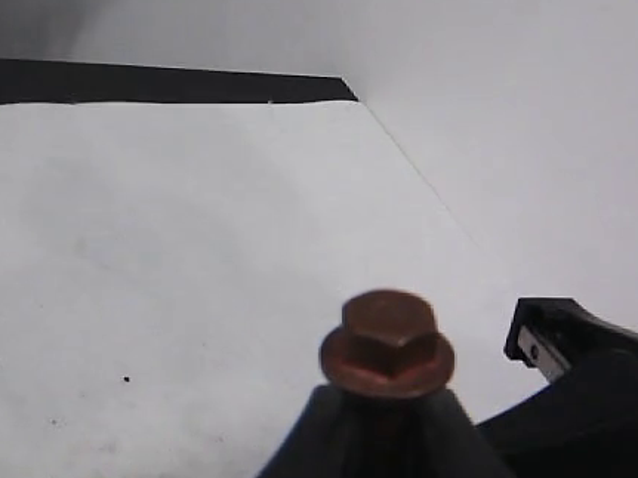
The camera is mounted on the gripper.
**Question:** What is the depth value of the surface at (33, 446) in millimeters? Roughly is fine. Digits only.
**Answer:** 385

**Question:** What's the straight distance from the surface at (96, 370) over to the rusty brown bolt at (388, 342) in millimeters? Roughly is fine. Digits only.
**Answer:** 368

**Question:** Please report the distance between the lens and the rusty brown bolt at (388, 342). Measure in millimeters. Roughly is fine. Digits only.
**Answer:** 96

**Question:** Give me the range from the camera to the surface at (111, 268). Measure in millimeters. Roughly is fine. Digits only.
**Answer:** 485

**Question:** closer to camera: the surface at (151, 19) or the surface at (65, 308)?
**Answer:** surface at (65, 308)

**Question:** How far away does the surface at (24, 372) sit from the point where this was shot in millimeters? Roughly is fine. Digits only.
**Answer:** 408

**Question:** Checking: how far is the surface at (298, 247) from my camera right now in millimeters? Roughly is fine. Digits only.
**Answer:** 607

